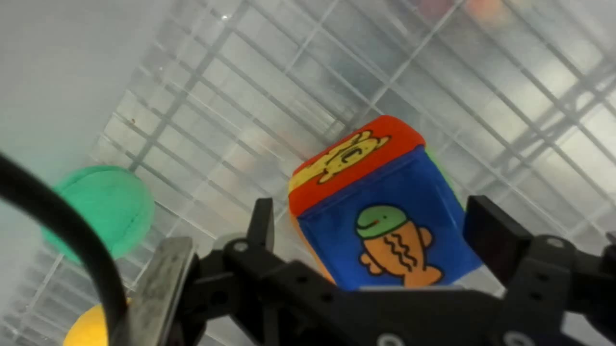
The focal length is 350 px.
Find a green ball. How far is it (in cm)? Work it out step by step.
Pixel: (106, 192)
Endpoints: (83, 169), (143, 237)
Apparent size = sqrt((143 - 83)**2 + (237 - 169)**2) = 91 px
Actual size ~ 5.6 cm
Distance = focal length * actual size / apparent size = 350 * 5.6 / 91 = 21.5 cm
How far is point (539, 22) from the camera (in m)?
0.21
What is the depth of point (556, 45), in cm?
21.9
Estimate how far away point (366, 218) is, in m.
0.16
